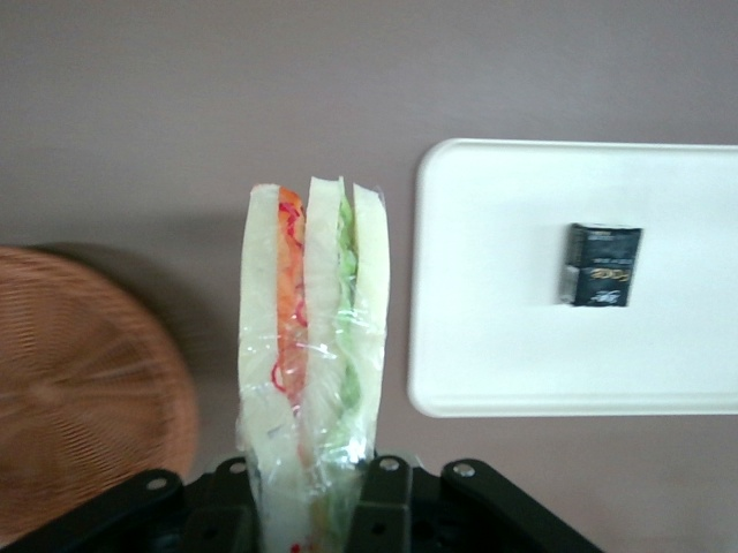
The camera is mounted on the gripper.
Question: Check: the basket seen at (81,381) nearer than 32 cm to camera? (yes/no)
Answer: no

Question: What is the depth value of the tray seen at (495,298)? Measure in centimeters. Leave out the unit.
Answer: 42.7

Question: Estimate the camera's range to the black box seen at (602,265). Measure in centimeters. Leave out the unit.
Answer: 39.2

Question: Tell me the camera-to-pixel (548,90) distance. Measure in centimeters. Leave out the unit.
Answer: 38.1

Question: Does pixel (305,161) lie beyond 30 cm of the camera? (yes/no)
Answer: yes

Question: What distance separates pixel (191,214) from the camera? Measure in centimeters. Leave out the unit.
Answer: 39.9

